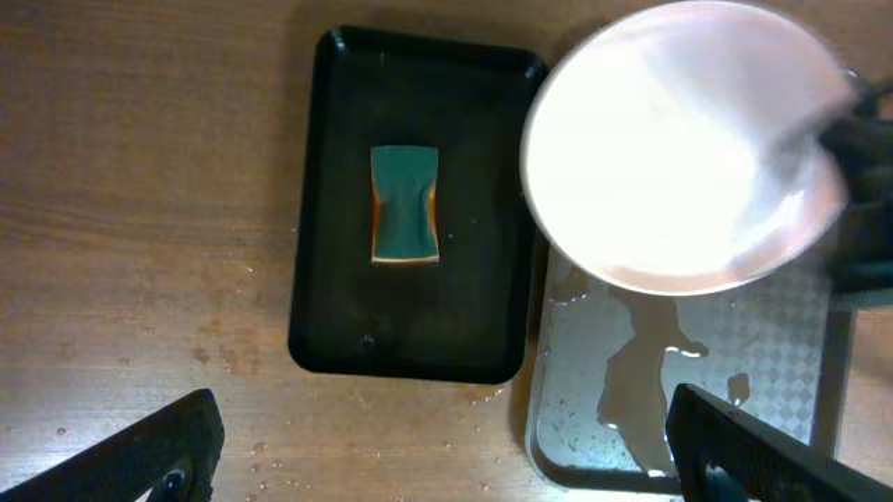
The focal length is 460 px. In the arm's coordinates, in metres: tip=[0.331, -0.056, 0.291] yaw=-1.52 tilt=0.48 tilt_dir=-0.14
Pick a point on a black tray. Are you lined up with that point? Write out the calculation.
Black tray: at (426, 321)
Going straight down, the gripper lands at: (412, 293)
Offset right in the picture ≈ 0.012 m
Offset up in the picture ≈ -0.025 m
Picture right, in the arm's axes = (cos(yaw), sin(yaw)) = (cos(-1.52), sin(-1.52)) = (0.051, -0.999)
Picture up, in the arm's axes = (-sin(yaw), cos(yaw)) = (0.999, 0.051)
Move = offset right * picture right + offset up * picture up = 0.012 * (0.051, -0.999) + (-0.025) * (0.999, 0.051) = (-0.024, -0.013) m
Goal = tip + move = (0.331, -0.056) + (-0.024, -0.013) = (0.307, -0.069) m
Length of the move = sqrt((-0.024)^2 + (-0.013)^2) = 0.027 m
Lined up (within 0.02 m)? 0.027 >= 0.02, so no
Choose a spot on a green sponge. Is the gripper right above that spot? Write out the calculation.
Green sponge: at (405, 165)
Going straight down, the gripper lands at: (412, 293)
Offset right in the picture ≈ -0.009 m
Offset up in the picture ≈ 0.107 m
Picture right, in the arm's axes = (cos(yaw), sin(yaw)) = (cos(-1.52), sin(-1.52)) = (0.051, -0.999)
Picture up, in the arm's axes = (-sin(yaw), cos(yaw)) = (0.999, 0.051)
Move = offset right * picture right + offset up * picture up = -0.009 * (0.051, -0.999) + 0.107 * (0.999, 0.051) = (0.106, 0.014) m
Goal = tip + move = (0.331, -0.056) + (0.106, 0.014) = (0.437, -0.042) m
Length of the move = sqrt(0.106^2 + 0.014^2) = 0.107 m
Lined up (within 0.02 m)? 0.107 >= 0.02, so no
